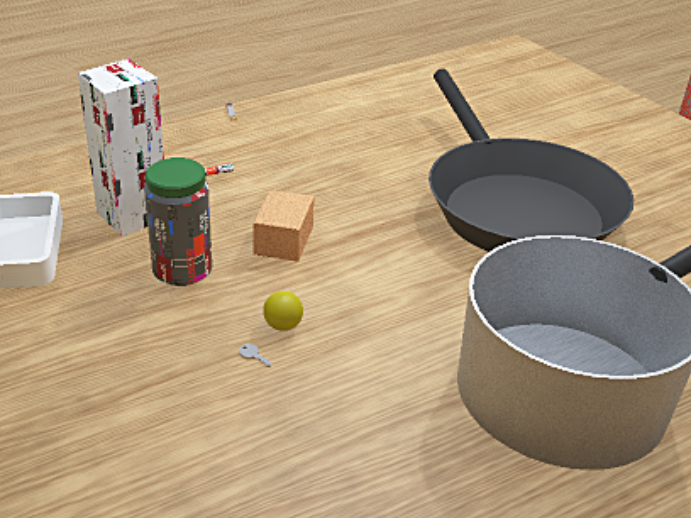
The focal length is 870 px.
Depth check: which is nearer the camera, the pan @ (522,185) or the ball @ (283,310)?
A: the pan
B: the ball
B
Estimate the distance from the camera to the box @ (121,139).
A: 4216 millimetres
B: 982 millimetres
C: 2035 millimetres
B
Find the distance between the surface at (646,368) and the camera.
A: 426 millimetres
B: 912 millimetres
B
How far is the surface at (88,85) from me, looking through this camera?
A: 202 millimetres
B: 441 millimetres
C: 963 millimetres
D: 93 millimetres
C
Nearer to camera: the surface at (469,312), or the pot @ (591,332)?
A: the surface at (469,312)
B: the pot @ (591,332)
A
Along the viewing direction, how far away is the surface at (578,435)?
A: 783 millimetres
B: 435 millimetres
A
